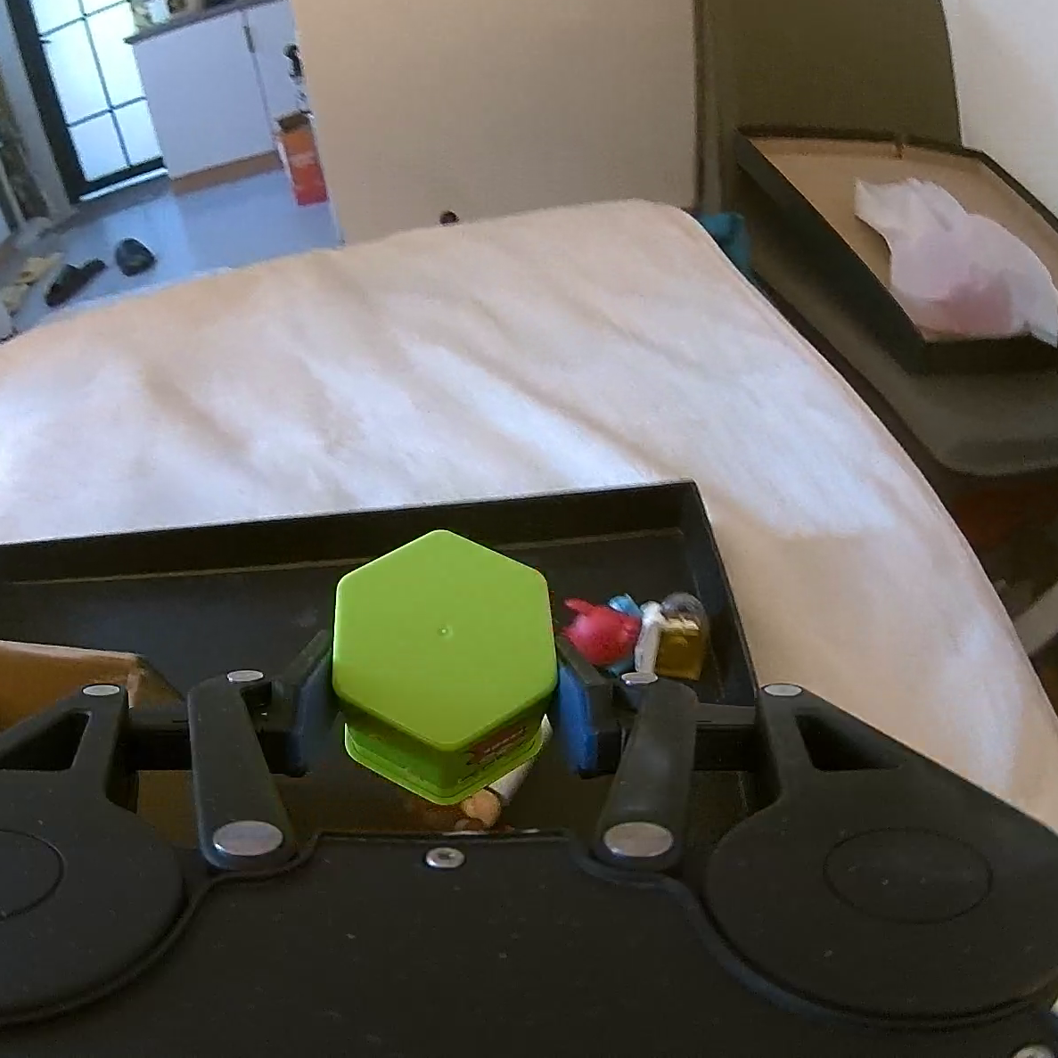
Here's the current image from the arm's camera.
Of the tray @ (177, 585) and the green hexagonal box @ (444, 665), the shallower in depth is the green hexagonal box.
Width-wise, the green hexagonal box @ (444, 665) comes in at 4.0 cm.
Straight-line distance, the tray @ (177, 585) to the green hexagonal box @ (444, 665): 26.2 cm.
